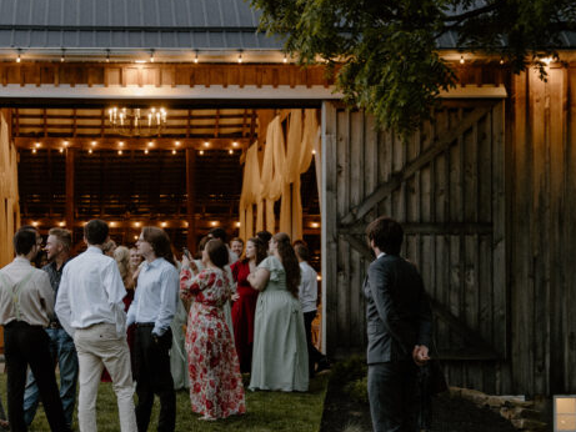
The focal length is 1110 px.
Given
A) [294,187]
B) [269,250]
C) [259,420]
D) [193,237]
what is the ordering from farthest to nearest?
[193,237] > [294,187] > [269,250] > [259,420]

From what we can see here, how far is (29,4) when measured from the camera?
13.7 m

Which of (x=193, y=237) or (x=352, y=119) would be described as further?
(x=193, y=237)

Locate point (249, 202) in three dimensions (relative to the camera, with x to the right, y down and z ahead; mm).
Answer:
(-767, -261, 21972)

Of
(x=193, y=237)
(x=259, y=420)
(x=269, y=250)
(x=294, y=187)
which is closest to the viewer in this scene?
(x=259, y=420)

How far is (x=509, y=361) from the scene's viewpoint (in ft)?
45.0

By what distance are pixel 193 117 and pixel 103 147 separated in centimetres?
211

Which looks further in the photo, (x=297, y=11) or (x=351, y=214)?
(x=351, y=214)

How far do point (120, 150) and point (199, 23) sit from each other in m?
9.88

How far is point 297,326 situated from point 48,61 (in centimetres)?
431

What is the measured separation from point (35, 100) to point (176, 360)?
11.9ft

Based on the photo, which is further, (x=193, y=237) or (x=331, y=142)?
(x=193, y=237)

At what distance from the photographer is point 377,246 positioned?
25.1 ft

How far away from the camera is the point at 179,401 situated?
1105 centimetres

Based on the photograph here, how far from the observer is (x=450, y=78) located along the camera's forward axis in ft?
36.8

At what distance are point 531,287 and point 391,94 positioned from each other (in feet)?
14.1

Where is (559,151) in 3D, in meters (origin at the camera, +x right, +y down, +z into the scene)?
(3.29, -0.79, 13.85)

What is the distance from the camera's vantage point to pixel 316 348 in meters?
13.9

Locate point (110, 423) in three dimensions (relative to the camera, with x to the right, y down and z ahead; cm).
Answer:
(-156, 183, 983)

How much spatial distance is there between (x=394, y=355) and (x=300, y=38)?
177 inches

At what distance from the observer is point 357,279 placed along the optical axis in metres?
13.4

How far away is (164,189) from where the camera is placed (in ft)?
78.6

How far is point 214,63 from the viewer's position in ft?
43.3
